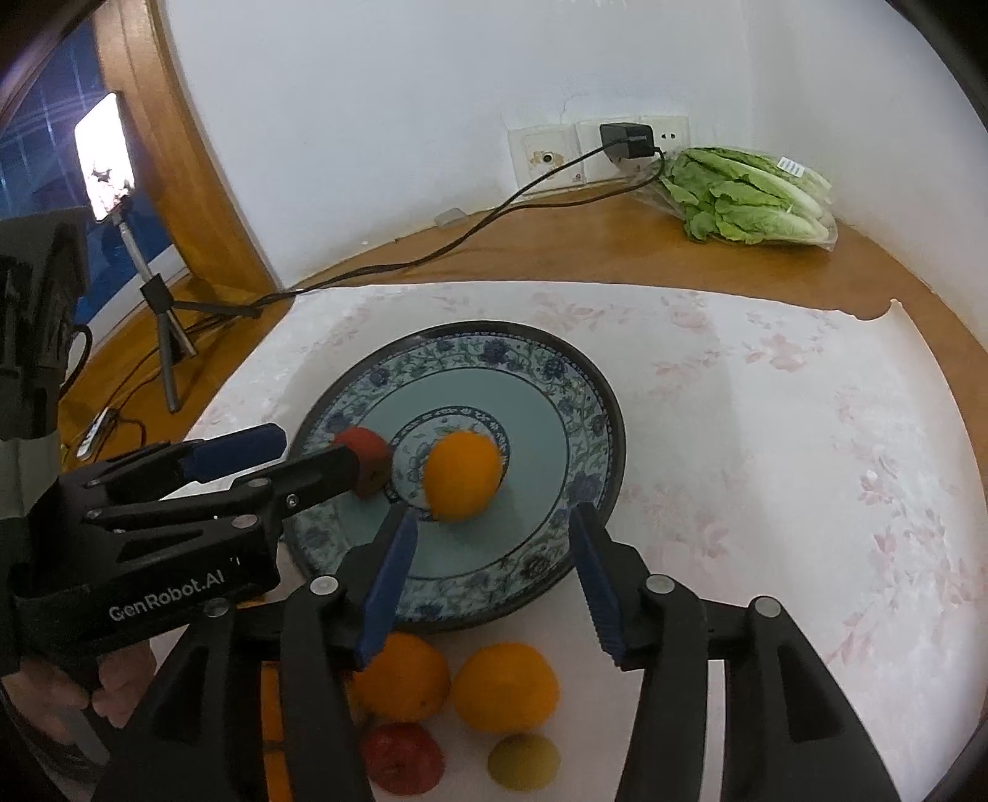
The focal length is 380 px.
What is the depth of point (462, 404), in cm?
20.7
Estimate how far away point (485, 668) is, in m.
0.10
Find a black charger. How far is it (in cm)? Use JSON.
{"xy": [627, 142], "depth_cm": 32.5}
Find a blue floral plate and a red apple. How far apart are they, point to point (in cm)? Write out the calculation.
Blue floral plate: pixel (470, 346), depth ≈ 22.7 cm
Red apple: pixel (371, 457), depth ≈ 16.7 cm
Gap in the image plane ≈ 7.3 cm
Depth gap = 22.7 - 16.7 = 6.0 cm
Distance = √(gap in the image plane² + depth gap²) = √(7.3² + 6.0²) = 9.4 cm
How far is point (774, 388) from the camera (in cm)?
17.1
